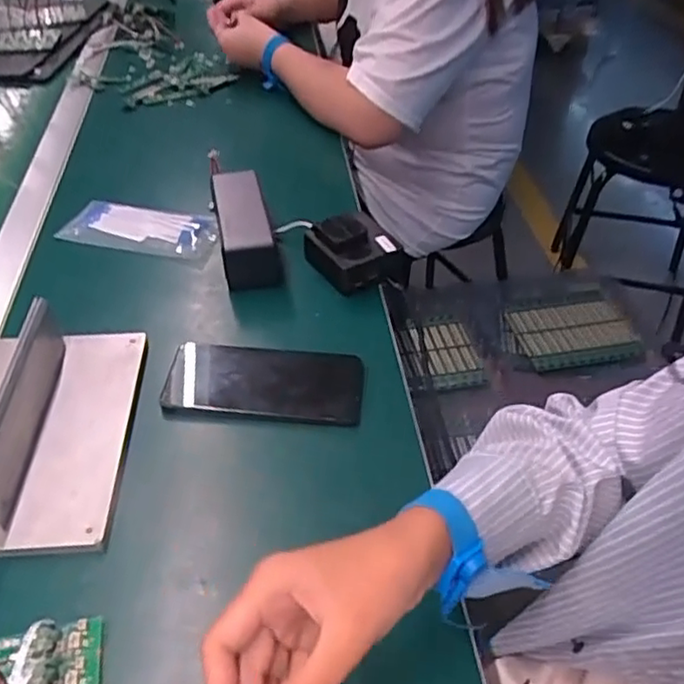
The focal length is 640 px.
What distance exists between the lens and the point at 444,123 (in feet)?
3.064

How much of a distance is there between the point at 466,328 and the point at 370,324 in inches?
21.48

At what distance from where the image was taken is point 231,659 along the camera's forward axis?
0.932 ft

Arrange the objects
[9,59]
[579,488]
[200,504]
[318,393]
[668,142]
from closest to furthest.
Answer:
1. [579,488]
2. [200,504]
3. [318,393]
4. [9,59]
5. [668,142]

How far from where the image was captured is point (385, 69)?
2.442 feet

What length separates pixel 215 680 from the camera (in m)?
0.278

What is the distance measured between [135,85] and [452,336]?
59.5 cm

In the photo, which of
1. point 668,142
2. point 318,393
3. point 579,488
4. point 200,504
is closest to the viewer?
point 579,488

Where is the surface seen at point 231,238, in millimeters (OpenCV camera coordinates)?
(-98, -91, 571)

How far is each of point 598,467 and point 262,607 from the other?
0.223 metres

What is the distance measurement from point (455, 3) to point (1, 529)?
0.816 m

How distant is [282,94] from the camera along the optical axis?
2.879ft

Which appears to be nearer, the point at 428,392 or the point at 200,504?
the point at 200,504

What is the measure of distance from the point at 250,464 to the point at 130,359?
0.464ft

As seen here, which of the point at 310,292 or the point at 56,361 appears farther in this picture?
the point at 310,292

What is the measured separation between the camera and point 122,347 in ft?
1.759

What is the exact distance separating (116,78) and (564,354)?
779mm

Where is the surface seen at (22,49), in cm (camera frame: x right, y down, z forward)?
(-47.1, -43.1, 95.3)

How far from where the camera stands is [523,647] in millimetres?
496

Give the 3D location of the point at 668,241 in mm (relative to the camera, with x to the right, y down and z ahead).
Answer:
(856, -264, 1689)

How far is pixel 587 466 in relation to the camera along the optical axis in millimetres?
394

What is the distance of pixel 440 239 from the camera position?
3.472ft

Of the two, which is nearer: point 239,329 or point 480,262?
point 239,329
